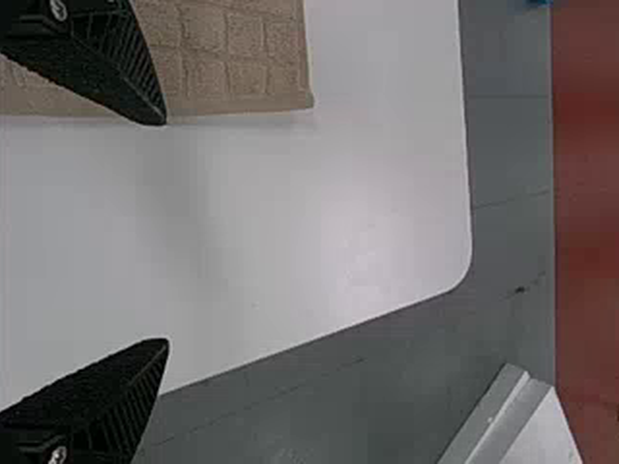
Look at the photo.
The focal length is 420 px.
please estimate depth for pixel (64, 298)
Report lengths in meters. Leave out the unit.
0.25

How much farther than pixel (146, 29) is pixel (372, 97) from the camera, in meters? Leave out the unit.
0.09

Say the depth of pixel (442, 443). Report lengths in meters. Leave out the unit.
1.63

Does pixel (341, 387) appear deeper in the image than pixel (496, 55)?
no

distance from camera to pixel (358, 430), in meters? Leave out the unit.
1.41

